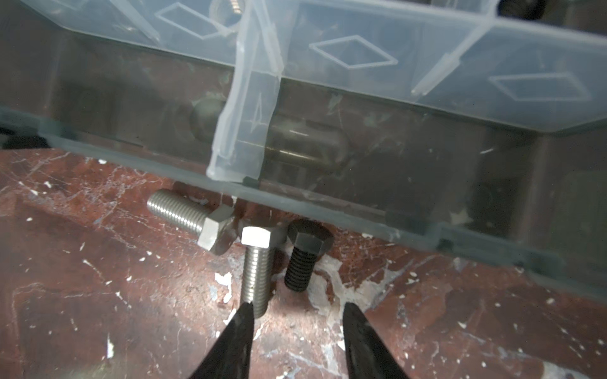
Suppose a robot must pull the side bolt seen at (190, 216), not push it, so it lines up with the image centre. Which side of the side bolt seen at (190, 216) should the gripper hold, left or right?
right

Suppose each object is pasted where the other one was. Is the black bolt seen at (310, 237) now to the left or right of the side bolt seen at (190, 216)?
left

